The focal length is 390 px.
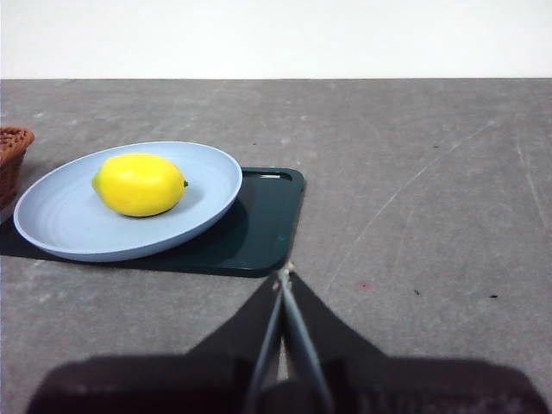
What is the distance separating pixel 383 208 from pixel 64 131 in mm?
463

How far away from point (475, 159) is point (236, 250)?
0.973ft

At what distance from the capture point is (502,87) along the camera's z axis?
25.21 inches

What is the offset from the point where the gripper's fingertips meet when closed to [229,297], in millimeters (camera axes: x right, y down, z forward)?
(-40, 38, 165)

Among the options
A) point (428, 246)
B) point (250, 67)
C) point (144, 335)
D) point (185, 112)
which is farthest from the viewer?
point (250, 67)

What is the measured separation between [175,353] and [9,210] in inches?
10.52

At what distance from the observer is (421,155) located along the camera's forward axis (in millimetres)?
454

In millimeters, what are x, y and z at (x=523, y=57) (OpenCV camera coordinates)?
(406, -251, 657)

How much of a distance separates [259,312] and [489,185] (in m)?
0.369

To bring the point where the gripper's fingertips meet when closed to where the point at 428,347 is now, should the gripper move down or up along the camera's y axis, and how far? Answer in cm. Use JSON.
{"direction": "down", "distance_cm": 6.0}

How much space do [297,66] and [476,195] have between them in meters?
0.447

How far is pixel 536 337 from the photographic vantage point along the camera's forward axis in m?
0.247

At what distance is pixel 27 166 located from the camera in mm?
472

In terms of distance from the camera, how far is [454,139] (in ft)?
1.592

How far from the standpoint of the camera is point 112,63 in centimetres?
76.1

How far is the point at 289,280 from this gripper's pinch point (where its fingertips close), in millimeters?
7

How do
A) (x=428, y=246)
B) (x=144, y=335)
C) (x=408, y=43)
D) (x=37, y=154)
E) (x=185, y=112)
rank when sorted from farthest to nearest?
(x=408, y=43) > (x=185, y=112) > (x=37, y=154) > (x=428, y=246) > (x=144, y=335)

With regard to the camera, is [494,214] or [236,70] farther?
[236,70]

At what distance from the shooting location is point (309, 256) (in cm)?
32.1

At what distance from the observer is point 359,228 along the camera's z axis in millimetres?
348

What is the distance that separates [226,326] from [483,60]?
73.4cm

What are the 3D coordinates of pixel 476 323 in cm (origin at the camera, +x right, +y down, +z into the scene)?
(12.8, 7.8, 25.9)

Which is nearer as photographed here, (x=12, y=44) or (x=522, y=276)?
(x=522, y=276)

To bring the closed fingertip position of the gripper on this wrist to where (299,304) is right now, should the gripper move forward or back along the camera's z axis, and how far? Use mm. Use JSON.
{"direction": "back", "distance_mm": 20}

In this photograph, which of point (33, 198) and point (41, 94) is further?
point (41, 94)

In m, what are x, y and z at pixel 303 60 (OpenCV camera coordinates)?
(0.037, -0.265, 0.712)

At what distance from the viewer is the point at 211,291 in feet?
0.965
